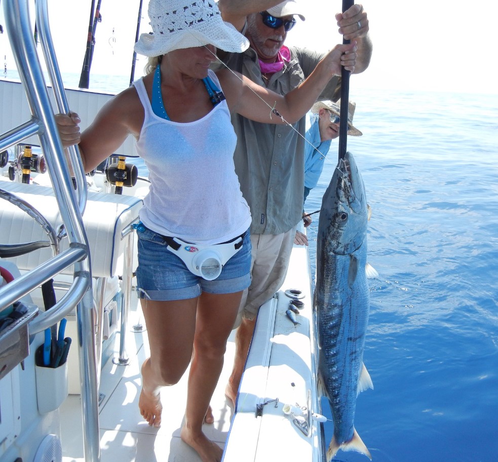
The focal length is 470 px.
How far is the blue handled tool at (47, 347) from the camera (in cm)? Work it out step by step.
Edges: (48, 328), (46, 366)
Real size across the view ≈ 9.8 cm
Apparent size = √((48 − 46)² + (366 − 328)²) = 38 px
Depth = focal length × real size ÷ apparent size = 470 × 9.8 ÷ 38 = 121.2 cm
